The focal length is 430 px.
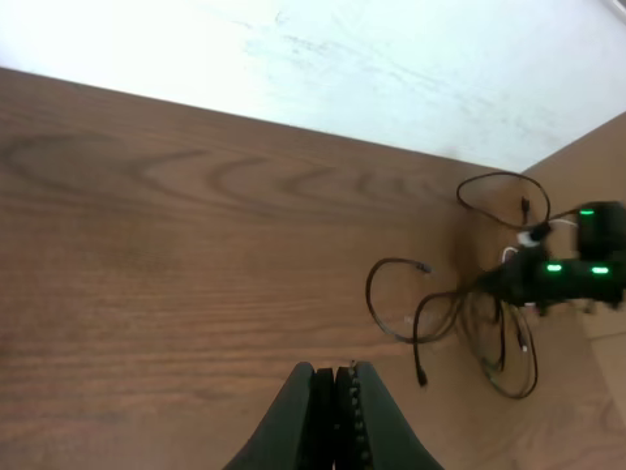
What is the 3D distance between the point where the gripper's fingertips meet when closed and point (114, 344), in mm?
351

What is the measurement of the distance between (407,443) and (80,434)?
37.5 centimetres

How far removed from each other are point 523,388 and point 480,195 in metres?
0.385

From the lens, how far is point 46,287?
0.378 m

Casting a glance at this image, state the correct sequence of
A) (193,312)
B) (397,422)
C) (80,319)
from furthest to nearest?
(193,312) → (80,319) → (397,422)

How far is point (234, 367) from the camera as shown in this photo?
1.441 feet

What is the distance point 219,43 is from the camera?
1.527 ft

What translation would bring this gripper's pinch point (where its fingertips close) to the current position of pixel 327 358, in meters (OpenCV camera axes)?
(0.014, 0.113, 0.410)

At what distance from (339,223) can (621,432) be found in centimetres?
73.7

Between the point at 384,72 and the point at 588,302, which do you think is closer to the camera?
the point at 384,72

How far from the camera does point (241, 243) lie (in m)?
0.505

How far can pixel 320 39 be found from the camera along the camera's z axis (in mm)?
492

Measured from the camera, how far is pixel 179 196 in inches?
19.08

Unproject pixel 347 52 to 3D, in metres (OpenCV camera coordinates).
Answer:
(0.043, -0.224, 0.519)

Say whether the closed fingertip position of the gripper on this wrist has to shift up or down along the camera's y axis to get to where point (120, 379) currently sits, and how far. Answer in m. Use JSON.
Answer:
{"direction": "down", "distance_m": 0.093}

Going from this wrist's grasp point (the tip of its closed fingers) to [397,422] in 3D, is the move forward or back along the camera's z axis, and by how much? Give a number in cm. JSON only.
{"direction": "back", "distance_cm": 2.9}

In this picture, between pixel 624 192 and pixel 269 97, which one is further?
pixel 624 192

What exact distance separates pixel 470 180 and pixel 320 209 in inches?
16.75

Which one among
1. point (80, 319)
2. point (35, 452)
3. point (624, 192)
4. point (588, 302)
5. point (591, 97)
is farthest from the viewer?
point (588, 302)

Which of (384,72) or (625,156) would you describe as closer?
(384,72)

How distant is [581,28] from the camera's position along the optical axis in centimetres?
57.1

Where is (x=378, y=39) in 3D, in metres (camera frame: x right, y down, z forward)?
(0.081, -0.238, 0.512)

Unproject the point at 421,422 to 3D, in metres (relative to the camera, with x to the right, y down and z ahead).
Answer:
(0.143, 0.245, 0.545)

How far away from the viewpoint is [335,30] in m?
0.484

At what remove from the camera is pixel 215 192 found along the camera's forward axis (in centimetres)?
51.3

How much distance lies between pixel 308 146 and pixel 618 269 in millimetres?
430

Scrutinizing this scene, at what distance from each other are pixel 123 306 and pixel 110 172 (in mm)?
143
